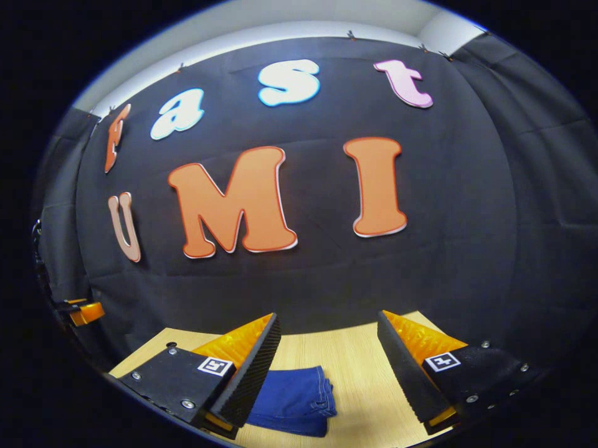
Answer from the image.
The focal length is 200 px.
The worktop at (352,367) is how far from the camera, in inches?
Somewhere near 15.6 inches.
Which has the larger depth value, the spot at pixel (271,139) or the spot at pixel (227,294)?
The more distant is the spot at pixel (227,294).
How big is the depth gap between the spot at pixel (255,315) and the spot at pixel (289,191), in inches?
Around 3.0 inches deeper.
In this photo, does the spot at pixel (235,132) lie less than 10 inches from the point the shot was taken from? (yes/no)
No
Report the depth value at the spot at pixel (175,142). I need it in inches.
The spot at pixel (175,142) sits about 18.6 inches away.
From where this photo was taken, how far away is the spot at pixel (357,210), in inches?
Looks like 19.9 inches.
